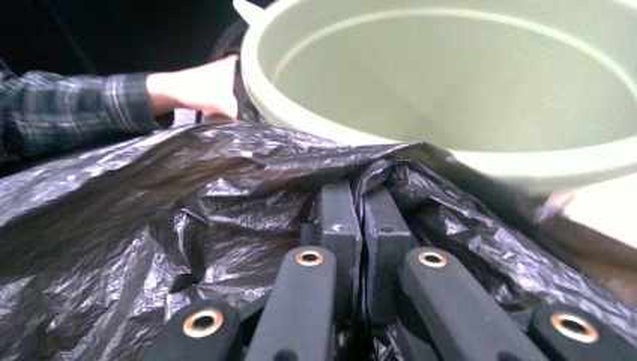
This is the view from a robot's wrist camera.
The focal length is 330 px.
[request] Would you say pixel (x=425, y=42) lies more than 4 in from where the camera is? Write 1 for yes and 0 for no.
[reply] 1
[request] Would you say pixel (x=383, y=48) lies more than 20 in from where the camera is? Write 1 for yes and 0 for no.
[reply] 0
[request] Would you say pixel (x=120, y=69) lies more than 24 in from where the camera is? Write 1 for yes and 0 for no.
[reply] 1
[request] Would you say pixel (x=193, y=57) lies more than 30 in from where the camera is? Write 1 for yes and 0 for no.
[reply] 1
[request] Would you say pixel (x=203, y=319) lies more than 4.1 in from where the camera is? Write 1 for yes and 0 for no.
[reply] 0
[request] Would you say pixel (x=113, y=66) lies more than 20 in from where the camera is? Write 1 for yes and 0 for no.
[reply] 1
